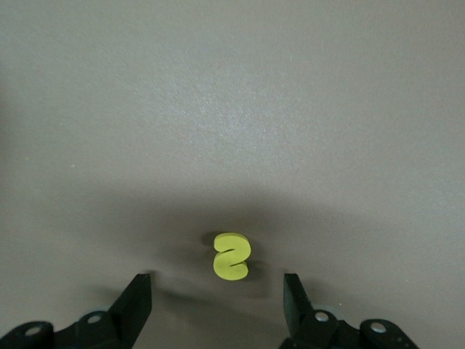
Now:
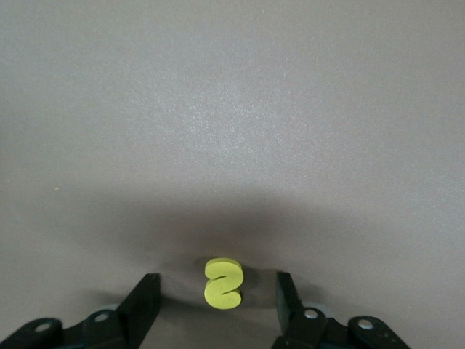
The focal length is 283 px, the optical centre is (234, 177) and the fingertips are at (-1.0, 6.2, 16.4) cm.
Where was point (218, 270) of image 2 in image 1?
[227, 243]
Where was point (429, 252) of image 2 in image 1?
[427, 246]
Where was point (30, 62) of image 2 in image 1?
[47, 44]
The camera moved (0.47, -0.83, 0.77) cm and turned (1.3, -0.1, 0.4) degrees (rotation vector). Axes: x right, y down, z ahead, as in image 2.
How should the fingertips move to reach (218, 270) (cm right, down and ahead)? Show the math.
In image 1: (227, 243)
Lens distortion: small
With the camera's turn undone = (227, 243) rotated by (-1.3, 0.1, -0.4) degrees = (228, 250)
Disparity in y = 250 - 270 = -20 px
Pixels from centre = 250 - 177 = 73 px
Depth = (focal length · move down - pixels from centre · move ahead) / disparity = (283 · (-0.83) - 73 · 0.77) / (-20) = (-234.89 - 56.21) / (-20) = -291.1 / (-20) = 14.6 cm
Right of the camera = (x - centre x) · depth / focal length = (218 - 234) · 14.6 / 283 = -0.8 cm
Down from the camera = (y - centre y) · depth / focal length = (270 - 177) · 14.6 / 283 = 4.8 cm
Offset = (right, down, depth) - fingertips = (-0.8, 4.8, 14.6) - (-1.0, 6.2, 16.4) = (0.2, -1.4, -1.8) cm
Between the fingers? maybe
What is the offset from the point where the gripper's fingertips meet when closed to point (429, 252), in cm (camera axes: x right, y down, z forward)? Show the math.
In image 1: (427, 246)
Lens distortion: small
With the camera's turn undone = (427, 246) rotated by (-1.3, 0.1, -0.4) degrees = (429, 252)
Disparity in x = 429 - 429 = 0 px, too small to triangulate
Depth ≈ 15.2 cm
Right of the camera = (x - centre x) · depth / focal length = (429 - 234) · 15.2 / 283 = 10.5 cm
Down from the camera = (y - centre y) · depth / focal length = (252 - 177) · 15.2 / 283 = 4.0 cm
Offset = (right, down, depth) - fingertips = (10.5, 4.0, 15.2) - (-1.0, 6.2, 16.4) = (11.5, -2.2, -1.2) cm
Between the fingers? no
